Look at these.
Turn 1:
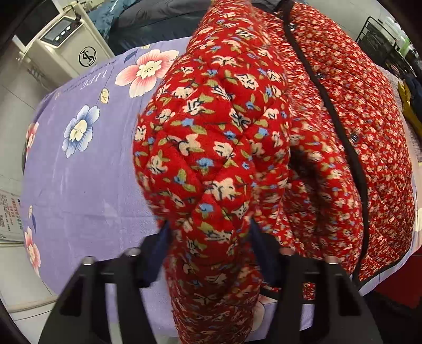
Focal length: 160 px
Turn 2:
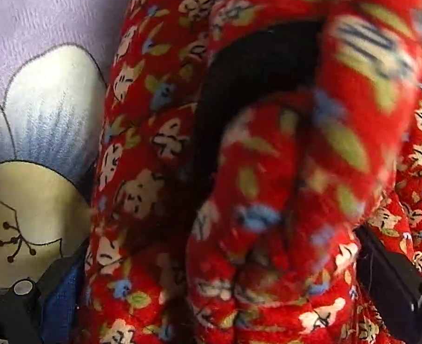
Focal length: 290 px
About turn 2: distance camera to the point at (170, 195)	7.9 cm
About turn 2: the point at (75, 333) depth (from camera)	7.6 cm
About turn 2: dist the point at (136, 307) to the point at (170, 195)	3.3 cm
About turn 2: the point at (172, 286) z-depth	7.3 cm
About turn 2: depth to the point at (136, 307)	7.1 cm
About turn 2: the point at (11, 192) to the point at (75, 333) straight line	6.4 cm
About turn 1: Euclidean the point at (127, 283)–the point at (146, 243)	3.1 cm
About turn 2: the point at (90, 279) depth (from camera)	8.0 cm
